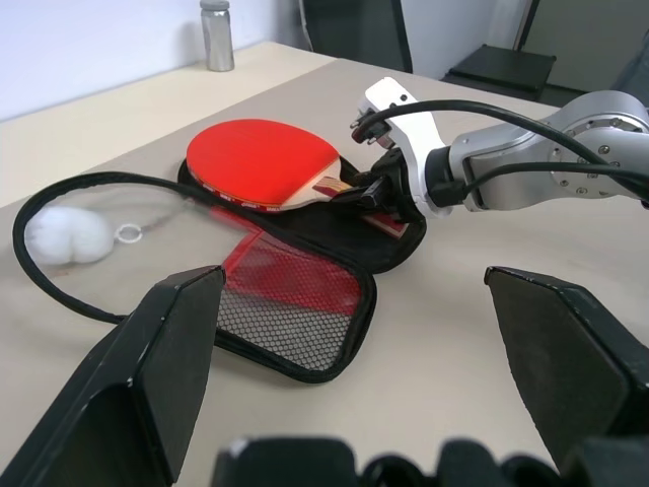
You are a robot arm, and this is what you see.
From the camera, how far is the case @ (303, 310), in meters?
0.314 meters.
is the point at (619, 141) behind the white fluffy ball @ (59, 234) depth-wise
No.
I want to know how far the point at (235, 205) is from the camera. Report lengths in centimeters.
39.9 centimeters.
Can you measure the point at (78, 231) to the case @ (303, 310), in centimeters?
20.1 centimeters.
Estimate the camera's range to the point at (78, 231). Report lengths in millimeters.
330 millimeters.
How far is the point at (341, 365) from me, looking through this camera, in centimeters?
27.7 centimeters.
